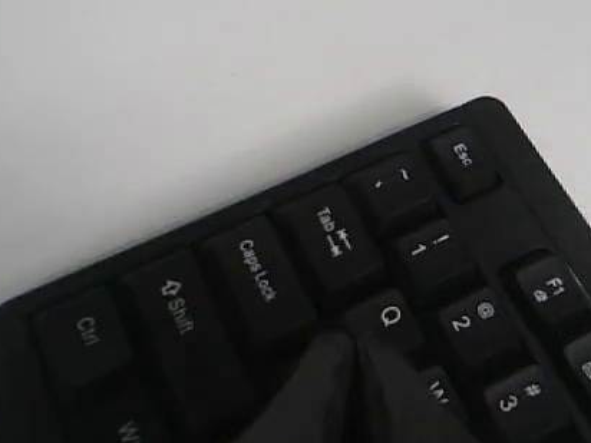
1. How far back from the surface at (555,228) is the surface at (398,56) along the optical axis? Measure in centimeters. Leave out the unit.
4.5
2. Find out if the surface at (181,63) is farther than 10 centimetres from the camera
Yes
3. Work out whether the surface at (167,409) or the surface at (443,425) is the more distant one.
surface at (167,409)
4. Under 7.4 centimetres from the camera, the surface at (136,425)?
No
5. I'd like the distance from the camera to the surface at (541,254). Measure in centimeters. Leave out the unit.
16.0
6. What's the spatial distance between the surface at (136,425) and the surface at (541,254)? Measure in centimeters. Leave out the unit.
9.6
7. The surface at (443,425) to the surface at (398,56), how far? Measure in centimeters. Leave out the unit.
14.6
